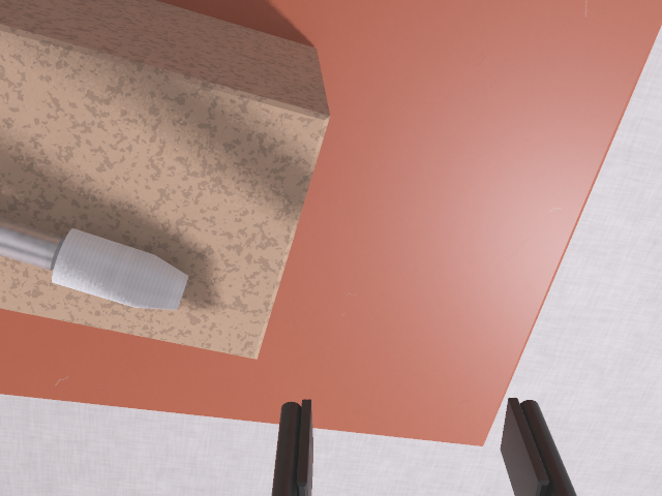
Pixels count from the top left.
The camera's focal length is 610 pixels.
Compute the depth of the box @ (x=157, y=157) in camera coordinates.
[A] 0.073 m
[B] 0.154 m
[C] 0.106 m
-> [C]
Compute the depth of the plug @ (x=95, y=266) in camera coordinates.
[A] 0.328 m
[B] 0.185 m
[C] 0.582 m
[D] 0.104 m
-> [D]
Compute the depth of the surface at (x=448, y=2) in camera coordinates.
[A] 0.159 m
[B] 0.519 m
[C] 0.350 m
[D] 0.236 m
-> [A]
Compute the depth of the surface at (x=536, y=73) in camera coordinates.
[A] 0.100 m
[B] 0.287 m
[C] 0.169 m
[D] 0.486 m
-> [C]
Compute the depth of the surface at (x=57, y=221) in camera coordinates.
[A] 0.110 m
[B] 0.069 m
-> [A]
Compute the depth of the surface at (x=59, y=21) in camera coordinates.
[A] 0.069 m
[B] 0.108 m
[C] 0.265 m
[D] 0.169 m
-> [B]
